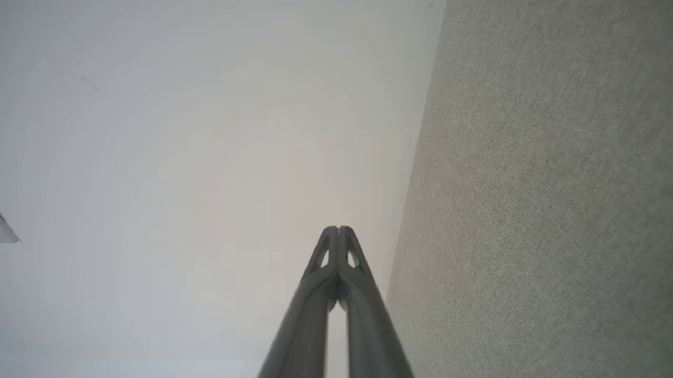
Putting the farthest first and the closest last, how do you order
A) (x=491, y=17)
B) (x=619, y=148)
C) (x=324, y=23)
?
(x=324, y=23)
(x=491, y=17)
(x=619, y=148)

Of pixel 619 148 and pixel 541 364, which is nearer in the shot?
pixel 619 148

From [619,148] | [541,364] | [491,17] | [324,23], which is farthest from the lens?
[324,23]

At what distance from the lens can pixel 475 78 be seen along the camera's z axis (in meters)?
0.22

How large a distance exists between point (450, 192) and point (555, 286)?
13.0cm

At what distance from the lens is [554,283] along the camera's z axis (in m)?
0.14

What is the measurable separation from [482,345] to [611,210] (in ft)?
0.50

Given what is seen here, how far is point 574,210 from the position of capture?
0.420 feet

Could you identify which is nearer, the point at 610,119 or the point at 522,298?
the point at 610,119

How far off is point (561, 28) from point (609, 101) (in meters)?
0.05

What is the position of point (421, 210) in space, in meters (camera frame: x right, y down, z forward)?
(0.115, 0.031, 0.345)

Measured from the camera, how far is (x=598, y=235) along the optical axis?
116 millimetres

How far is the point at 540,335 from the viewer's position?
0.15 meters

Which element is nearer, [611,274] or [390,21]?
[611,274]

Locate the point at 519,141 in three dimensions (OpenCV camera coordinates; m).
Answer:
(0.119, -0.030, 0.166)

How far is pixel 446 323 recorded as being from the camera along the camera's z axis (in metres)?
0.27

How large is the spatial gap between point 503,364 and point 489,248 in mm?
82

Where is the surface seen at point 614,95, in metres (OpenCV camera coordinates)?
(0.123, -0.041, 0.108)

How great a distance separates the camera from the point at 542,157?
14.8 centimetres

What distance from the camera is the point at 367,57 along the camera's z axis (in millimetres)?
488

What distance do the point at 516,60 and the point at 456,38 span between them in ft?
0.38

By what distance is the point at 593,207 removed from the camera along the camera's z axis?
0.12 m

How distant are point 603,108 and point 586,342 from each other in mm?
113
